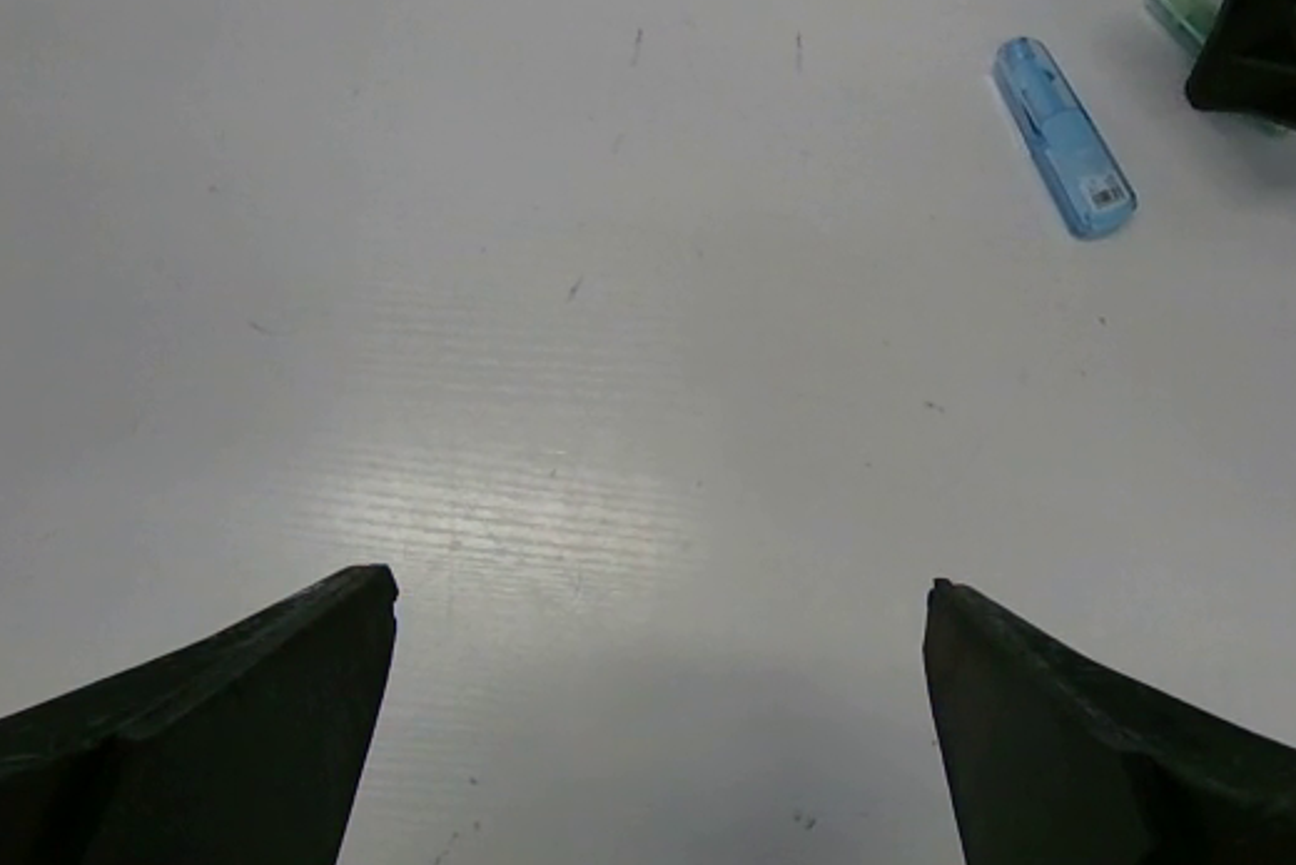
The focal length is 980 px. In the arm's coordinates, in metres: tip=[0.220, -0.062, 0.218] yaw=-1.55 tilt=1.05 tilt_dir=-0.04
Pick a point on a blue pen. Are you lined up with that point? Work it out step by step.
Blue pen: at (1087, 185)
Where the gripper would land if it went straight down: (622, 630)
Error right in the picture ≈ 0.175 m
Error up in the picture ≈ 0.169 m
Picture right, in the arm's axes = (cos(yaw), sin(yaw)) = (cos(-1.55), sin(-1.55)) = (0.021, -1.000)
Picture up, in the arm's axes = (-sin(yaw), cos(yaw)) = (1.000, 0.021)
Move = error right × picture right + error up × picture up = 0.175 × (0.021, -1.000) + 0.169 × (1.000, 0.021) = (0.173, -0.171) m
Target = tip + move = (0.220, -0.062) + (0.173, -0.171) = (0.393, -0.233) m
Distance to move = √(0.173² + (-0.171)²) = 0.243 m
Lined up (within 0.02 m)? 0.243 ≥ 0.02, so no
